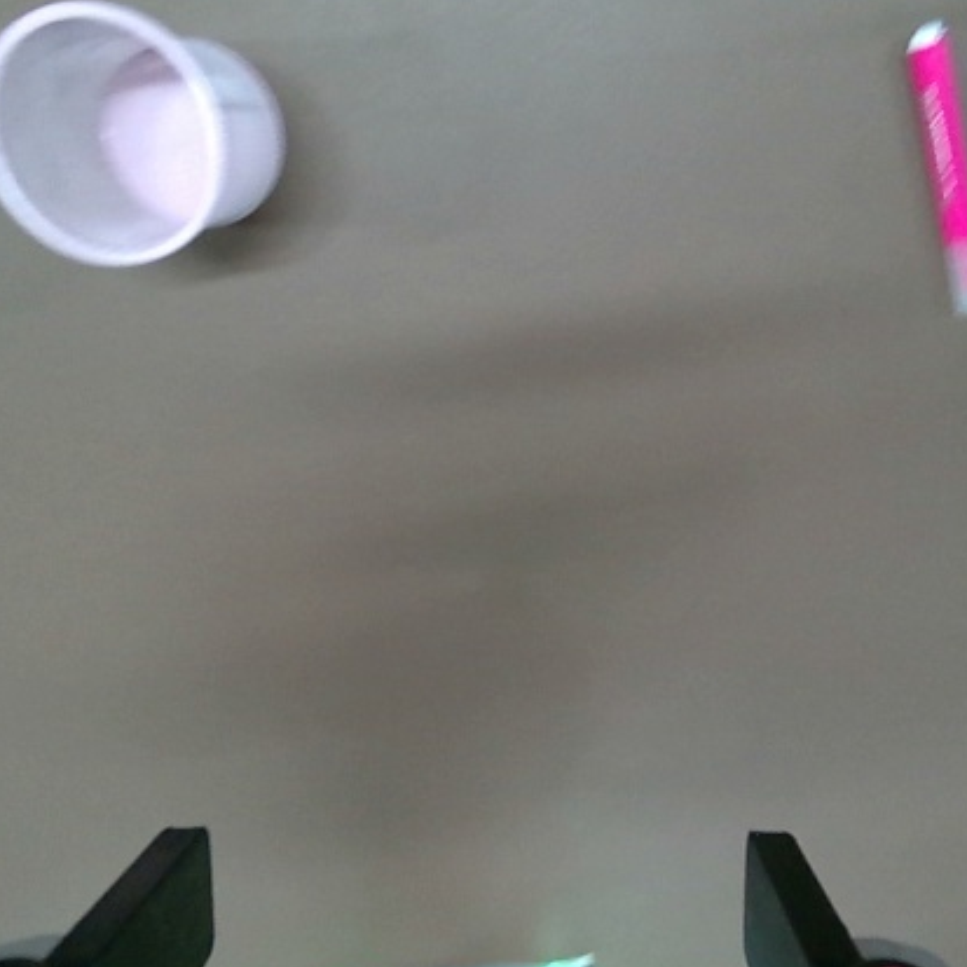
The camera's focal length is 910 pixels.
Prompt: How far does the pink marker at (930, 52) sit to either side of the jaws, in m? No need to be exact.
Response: right by 0.18

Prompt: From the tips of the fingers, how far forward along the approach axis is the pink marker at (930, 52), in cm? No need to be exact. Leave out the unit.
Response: 26

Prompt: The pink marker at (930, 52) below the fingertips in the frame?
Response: no

